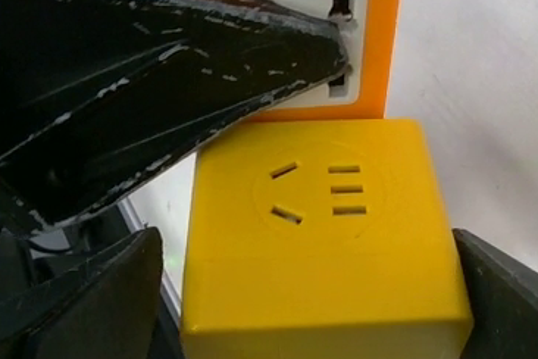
Q1. The distance from the gripper fingertips to the yellow cube plug near (325, 268) is what?
a. 4.3 centimetres
b. 3.0 centimetres
A1. b.

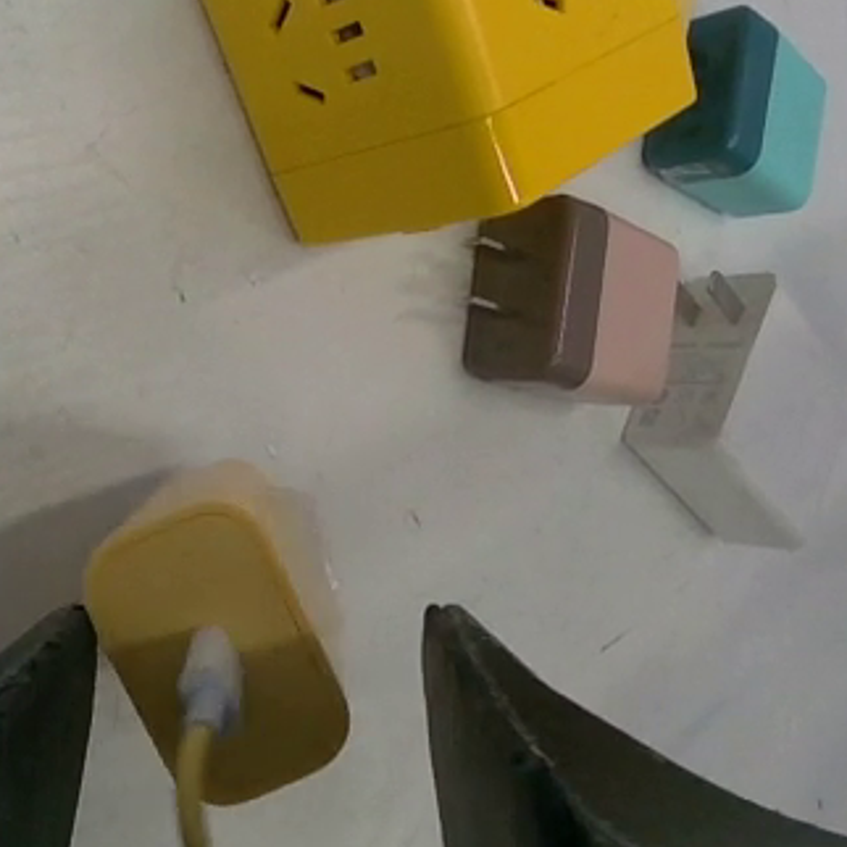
Q2. The distance from the gripper fingertips to the teal charger is what?
a. 37.9 centimetres
b. 18.8 centimetres
A2. b.

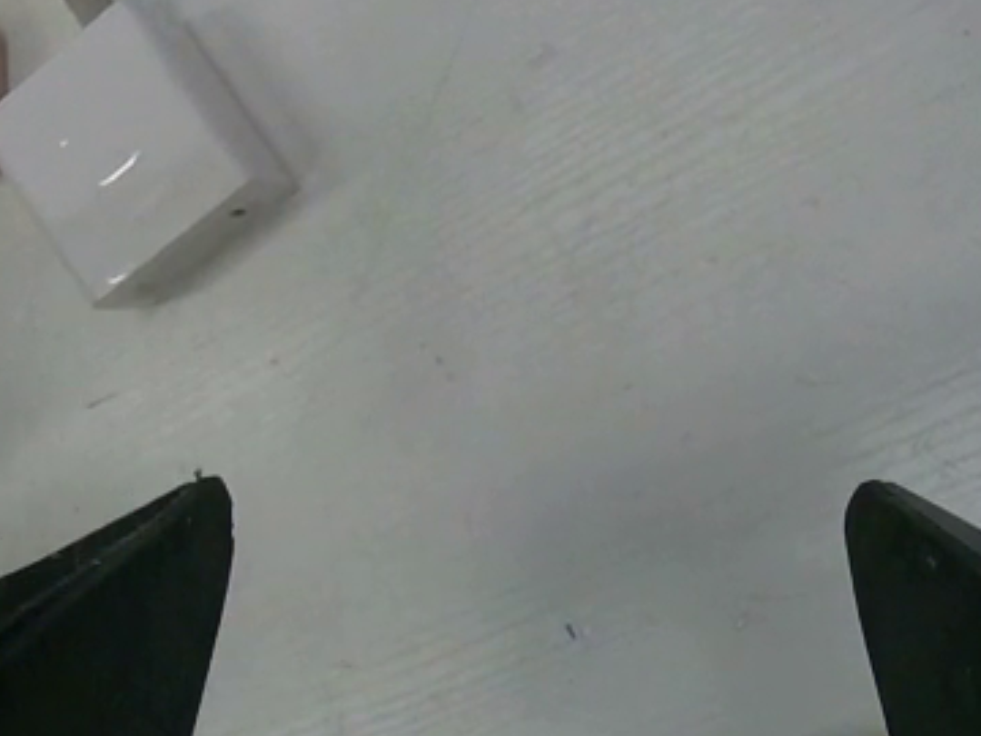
Q3. The distance from the gripper fingertips to the white charger cube near (140, 148) is what?
a. 8.5 centimetres
b. 16.1 centimetres
A3. b.

